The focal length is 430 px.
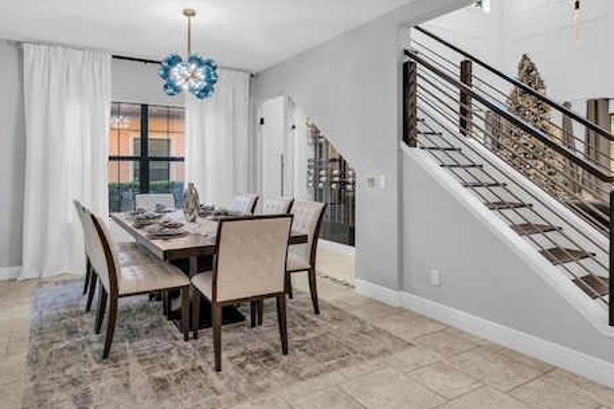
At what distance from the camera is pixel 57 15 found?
11.9 feet

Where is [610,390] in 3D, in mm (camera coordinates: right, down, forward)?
(1632, 999, 2461)

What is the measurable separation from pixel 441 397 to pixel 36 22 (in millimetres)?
4506

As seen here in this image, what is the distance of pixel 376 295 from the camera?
4023mm

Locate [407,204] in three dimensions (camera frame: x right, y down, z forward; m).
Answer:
(0.86, -0.01, 3.72)

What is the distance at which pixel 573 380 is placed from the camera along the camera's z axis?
2.57m

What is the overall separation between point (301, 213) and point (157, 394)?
1903mm

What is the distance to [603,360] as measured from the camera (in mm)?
2531

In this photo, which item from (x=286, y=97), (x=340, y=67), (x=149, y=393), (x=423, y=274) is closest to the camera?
(x=149, y=393)

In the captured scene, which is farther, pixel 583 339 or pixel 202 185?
pixel 202 185

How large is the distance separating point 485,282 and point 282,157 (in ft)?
12.9

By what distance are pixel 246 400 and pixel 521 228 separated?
7.83 feet

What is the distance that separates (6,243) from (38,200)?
0.57 m

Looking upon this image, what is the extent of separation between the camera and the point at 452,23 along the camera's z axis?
6694 millimetres

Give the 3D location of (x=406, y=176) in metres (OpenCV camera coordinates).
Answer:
(0.85, -0.25, 3.71)

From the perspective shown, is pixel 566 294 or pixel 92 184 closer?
pixel 566 294

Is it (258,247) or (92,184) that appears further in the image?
(92,184)

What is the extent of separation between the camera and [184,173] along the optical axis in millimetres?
5741

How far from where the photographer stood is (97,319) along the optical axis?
3.02m

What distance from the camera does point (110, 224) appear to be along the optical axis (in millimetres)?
5377

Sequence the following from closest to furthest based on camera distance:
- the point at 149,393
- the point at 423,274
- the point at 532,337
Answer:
the point at 149,393 < the point at 532,337 < the point at 423,274

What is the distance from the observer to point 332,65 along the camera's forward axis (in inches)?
177

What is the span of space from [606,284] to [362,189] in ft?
6.58
